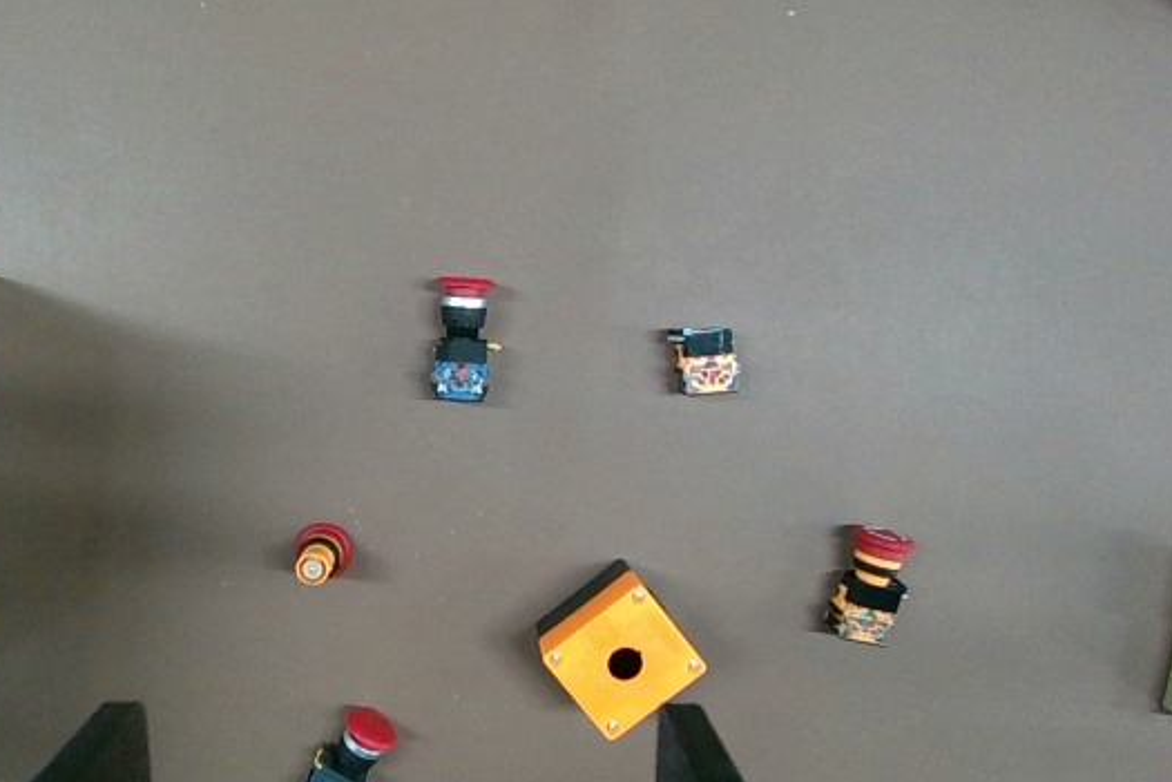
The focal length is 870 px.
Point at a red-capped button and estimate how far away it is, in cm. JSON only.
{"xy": [367, 727], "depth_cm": 57.9}
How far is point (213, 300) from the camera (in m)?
0.566
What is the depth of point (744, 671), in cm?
60.3
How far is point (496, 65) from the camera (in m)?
0.550
